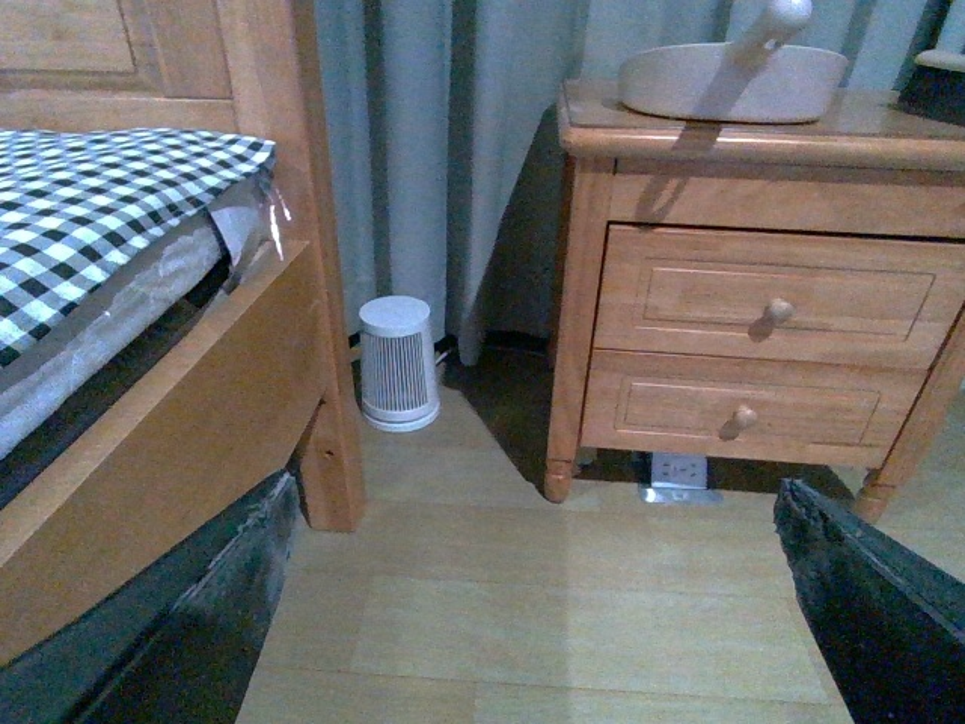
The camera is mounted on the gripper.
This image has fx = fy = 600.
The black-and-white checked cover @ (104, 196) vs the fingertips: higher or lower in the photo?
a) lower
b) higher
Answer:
b
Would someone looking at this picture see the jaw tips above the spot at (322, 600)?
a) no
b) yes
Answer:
b
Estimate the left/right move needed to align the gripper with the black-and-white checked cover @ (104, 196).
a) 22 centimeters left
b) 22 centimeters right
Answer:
a
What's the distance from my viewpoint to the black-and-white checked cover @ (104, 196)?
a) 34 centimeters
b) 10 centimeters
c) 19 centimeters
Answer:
a
